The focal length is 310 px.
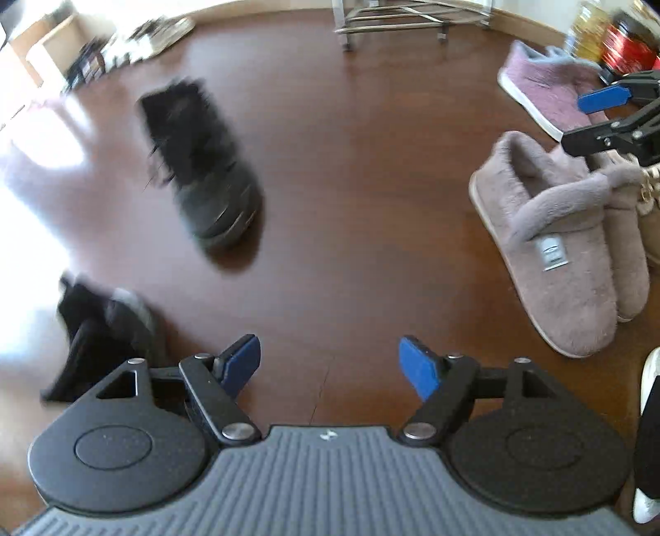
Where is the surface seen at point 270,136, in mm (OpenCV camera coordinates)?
(-99, -225, 479)

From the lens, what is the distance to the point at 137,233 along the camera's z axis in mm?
436

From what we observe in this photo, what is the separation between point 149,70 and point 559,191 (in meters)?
1.138

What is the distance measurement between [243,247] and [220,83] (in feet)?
1.547

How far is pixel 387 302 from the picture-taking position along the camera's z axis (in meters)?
0.340

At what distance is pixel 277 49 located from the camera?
633 millimetres

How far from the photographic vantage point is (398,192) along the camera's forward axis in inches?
15.68

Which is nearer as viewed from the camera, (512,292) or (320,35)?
(512,292)

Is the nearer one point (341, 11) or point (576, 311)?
point (576, 311)

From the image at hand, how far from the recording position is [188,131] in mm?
330

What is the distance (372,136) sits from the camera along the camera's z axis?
1.471ft

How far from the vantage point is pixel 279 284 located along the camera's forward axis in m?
0.366

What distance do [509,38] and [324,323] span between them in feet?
3.110

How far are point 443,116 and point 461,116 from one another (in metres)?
0.033

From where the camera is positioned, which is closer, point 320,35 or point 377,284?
point 377,284

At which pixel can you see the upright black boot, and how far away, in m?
(206, 173), 0.357 m

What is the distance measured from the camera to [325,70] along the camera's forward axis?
552mm

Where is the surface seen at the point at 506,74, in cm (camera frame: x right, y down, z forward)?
(35.1, -38.6, 44.3)
